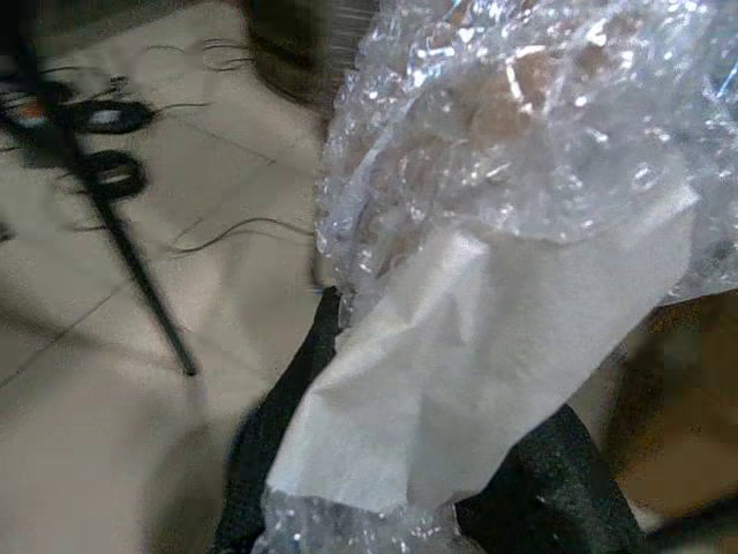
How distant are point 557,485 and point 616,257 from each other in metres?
0.030

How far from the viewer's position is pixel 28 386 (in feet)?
2.713

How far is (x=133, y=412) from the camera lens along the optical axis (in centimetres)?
80.8

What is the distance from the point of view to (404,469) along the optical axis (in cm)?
6.3

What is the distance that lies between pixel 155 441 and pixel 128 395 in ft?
0.336

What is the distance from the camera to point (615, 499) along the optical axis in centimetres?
6.1

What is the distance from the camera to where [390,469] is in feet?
0.203

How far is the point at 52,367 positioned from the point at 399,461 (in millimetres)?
989

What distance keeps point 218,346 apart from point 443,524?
0.877 metres

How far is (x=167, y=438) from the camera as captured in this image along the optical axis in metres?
0.787

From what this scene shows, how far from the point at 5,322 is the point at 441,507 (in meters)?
1.092

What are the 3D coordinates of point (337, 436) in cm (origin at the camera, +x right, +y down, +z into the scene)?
(-0.4, 2.1, 5.9)

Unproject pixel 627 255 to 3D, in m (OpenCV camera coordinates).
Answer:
(0.034, -0.002, 0.062)

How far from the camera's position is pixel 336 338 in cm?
7.4

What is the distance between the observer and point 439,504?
65mm

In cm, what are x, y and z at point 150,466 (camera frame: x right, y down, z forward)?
(-36.0, 31.9, 76.0)

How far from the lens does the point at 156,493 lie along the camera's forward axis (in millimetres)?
737
